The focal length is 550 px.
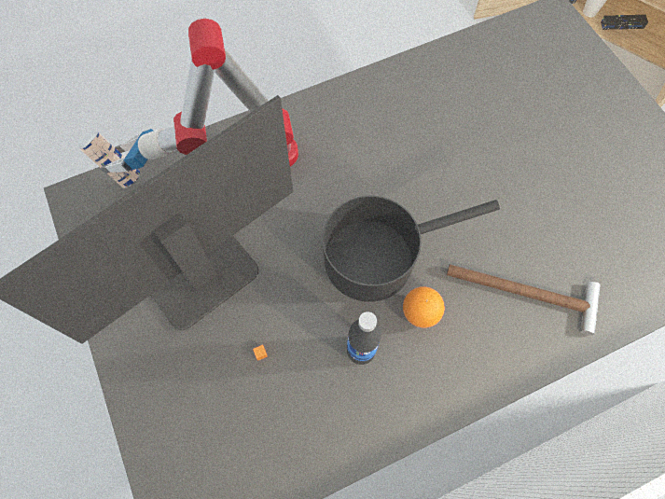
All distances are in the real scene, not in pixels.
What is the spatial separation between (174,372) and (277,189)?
43.1 centimetres

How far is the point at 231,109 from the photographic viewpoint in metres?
2.285

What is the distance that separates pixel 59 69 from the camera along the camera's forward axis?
7.764 ft

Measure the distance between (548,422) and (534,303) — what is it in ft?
2.668

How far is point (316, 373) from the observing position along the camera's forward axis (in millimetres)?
1130

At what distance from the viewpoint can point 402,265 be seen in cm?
121.7

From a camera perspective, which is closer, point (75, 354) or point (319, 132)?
point (319, 132)

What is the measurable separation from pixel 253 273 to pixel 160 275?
20.3cm

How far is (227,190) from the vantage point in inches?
39.86

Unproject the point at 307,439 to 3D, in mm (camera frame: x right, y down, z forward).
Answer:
(-49, 371, 1081)

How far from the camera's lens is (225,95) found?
231.2 centimetres

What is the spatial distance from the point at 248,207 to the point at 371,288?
0.298 m

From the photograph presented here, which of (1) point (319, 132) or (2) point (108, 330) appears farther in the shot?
(1) point (319, 132)

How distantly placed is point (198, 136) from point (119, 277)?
0.294 m

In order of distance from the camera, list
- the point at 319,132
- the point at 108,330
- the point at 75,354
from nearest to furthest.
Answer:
the point at 108,330 < the point at 319,132 < the point at 75,354

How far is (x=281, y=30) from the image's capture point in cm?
244.9

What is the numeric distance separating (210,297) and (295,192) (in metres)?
0.312

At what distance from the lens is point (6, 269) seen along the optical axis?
2013 mm

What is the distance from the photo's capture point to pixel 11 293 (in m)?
0.814

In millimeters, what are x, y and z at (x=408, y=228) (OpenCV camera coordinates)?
(163, -44, 1182)

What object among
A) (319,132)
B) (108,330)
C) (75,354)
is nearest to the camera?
(108,330)

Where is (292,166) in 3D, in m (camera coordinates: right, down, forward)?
(-0.096, -0.199, 1.317)
